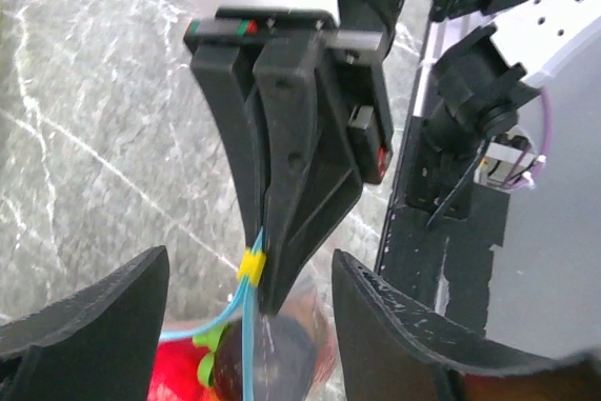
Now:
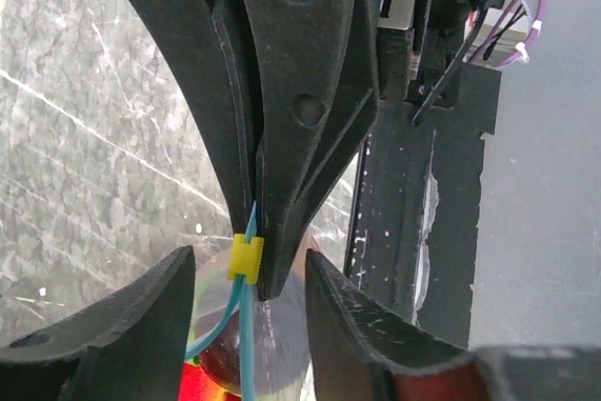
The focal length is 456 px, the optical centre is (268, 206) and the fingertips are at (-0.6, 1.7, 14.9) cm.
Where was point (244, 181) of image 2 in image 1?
[256, 211]
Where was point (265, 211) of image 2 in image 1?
[268, 234]
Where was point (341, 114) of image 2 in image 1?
[328, 181]
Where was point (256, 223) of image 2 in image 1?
[261, 242]
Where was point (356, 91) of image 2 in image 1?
[341, 169]
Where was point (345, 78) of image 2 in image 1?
[332, 158]
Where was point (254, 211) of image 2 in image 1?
[261, 233]
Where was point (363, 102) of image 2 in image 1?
[346, 176]
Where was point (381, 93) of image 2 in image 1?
[361, 175]
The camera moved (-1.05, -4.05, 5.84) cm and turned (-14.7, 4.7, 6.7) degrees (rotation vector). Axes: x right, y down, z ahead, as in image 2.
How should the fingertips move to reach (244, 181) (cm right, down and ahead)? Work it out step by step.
Same point in image 1: (256, 211)
Lens distortion: small
With the camera's turn undone = (256, 211) rotated by (14.7, -4.7, -6.7) degrees = (211, 95)
Parallax in y = 95 - 181 = -86 px
Pixels from centre = 95 - 206 = -111 px
Depth = (focal length × move down - pixels from centre × move ahead) / parallax = (456 × (-4.05) - (-111) × 5.84) / (-86) = (-1846.8 - (-648.24)) / (-86) = -1198.56 / (-86) = 13.9 cm
Right of the camera = (x - centre x) × depth / focal length = (244 - 268) × 13.9 / 456 = -0.7 cm
Down from the camera = (y - centre y) × depth / focal length = (181 - 206) × 13.9 / 456 = -0.8 cm
Offset = (right, down, depth) - fingertips = (-0.7, -0.8, 13.9) - (-0.6, 1.7, 14.9) = (-0.1, -2.5, -1.0) cm
Between the fingers? no
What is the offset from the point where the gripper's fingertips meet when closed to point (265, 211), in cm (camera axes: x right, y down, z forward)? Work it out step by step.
Same point in image 1: (268, 234)
Lens distortion: small
With the camera's turn undone = (268, 234) rotated by (14.7, -4.7, -6.7) degrees = (226, 118)
Parallax in y = 118 - 211 = -93 px
Pixels from centre = 118 - 206 = -88 px
Depth = (focal length × move down - pixels from centre × move ahead) / parallax = (456 × (-4.05) - (-88) × 5.84) / (-93) = (-1846.8 - (-513.92)) / (-93) = -1332.88 / (-93) = 14.3 cm
Right of the camera = (x - centre x) × depth / focal length = (265 - 268) × 14.3 / 456 = -0.1 cm
Down from the camera = (y - centre y) × depth / focal length = (211 - 206) × 14.3 / 456 = 0.2 cm
Offset = (right, down, depth) - fingertips = (-0.1, 0.2, 14.3) - (-0.6, 1.7, 14.9) = (0.5, -1.5, -0.6) cm
Between the fingers? maybe
